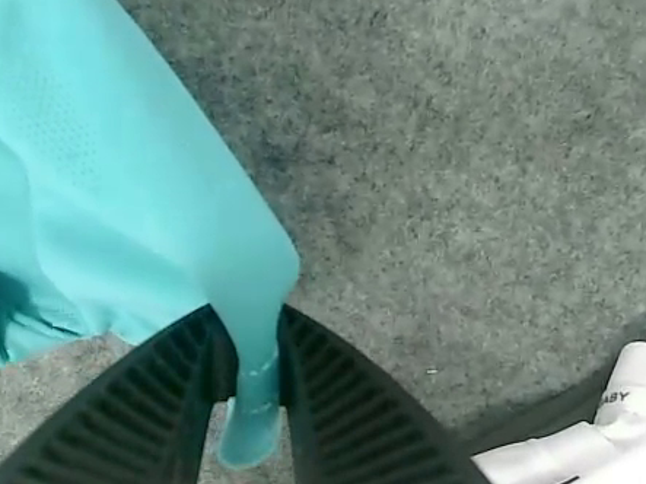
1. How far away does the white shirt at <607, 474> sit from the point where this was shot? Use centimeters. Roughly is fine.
21 cm.
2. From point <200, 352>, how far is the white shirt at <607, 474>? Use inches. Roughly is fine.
6 in.
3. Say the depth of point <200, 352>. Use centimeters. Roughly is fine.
12 cm.
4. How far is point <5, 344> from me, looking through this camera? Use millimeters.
194 mm.
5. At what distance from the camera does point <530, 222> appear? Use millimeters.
229 mm.
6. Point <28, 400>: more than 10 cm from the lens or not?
Yes.
